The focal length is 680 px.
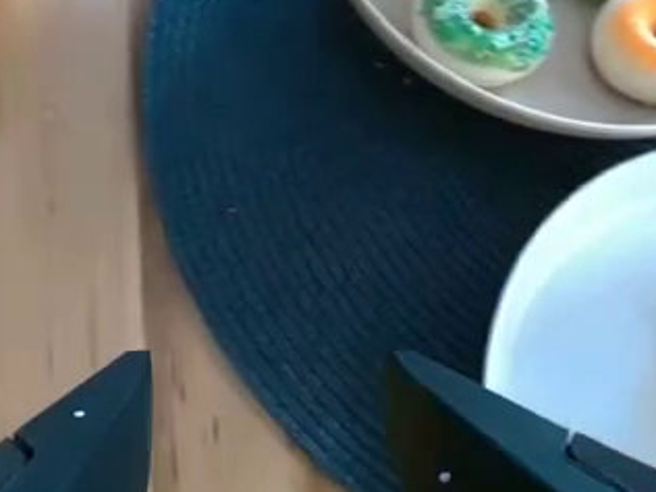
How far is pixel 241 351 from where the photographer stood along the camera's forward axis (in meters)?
0.223

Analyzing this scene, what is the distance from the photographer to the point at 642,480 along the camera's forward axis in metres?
0.069

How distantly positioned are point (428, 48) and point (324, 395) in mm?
127

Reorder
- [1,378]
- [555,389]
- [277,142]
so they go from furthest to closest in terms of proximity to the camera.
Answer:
[277,142] > [555,389] > [1,378]

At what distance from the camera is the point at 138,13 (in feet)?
0.849

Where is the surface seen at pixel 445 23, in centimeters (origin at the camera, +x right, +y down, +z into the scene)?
(4.0, -7.8, 24.7)

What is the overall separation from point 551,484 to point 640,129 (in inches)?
7.93

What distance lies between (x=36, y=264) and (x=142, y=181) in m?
0.048

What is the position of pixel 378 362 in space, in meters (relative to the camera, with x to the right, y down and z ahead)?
(0.016, 0.039, 0.230)

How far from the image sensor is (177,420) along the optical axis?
21.3cm

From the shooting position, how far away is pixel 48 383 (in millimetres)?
209

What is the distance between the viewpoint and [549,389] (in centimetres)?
22.7

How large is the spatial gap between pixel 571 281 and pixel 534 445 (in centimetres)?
17.4

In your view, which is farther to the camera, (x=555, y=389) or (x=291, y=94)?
(x=291, y=94)

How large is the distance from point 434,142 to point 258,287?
0.087 metres

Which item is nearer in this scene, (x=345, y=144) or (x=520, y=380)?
(x=520, y=380)

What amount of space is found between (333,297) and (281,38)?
105 mm

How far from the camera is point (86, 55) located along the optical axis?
0.249 metres

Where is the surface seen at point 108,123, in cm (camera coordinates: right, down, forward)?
(-8.1, -4.6, 24.2)

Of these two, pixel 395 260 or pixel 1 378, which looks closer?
pixel 1 378

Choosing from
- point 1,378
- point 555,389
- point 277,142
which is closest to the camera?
point 1,378

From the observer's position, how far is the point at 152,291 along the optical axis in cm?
22.5

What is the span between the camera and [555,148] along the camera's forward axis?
0.269m
